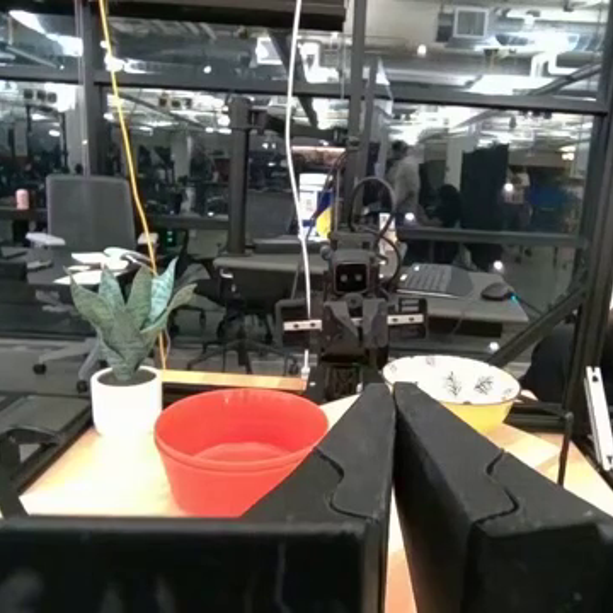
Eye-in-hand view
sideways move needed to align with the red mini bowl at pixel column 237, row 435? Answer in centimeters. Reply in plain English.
The lateral offset of the red mini bowl at pixel column 237, row 435 from the gripper fingertips is 9.5 cm left.
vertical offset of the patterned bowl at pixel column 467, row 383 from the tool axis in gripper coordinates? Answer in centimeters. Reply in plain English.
The gripper's vertical error to the patterned bowl at pixel column 467, row 383, expressed in its own frame, is 19.2 cm down.
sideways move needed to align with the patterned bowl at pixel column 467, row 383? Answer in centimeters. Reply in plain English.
The lateral offset of the patterned bowl at pixel column 467, row 383 from the gripper fingertips is 11.0 cm right.
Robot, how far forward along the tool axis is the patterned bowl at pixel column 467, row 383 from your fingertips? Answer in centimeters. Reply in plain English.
Ignoring sideways offset, the patterned bowl at pixel column 467, row 383 is ahead of the fingertips along the tool axis by 38.1 cm.
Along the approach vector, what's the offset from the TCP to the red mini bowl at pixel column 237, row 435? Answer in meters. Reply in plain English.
To be level with the red mini bowl at pixel column 237, row 435, the gripper must still advance 0.288 m.
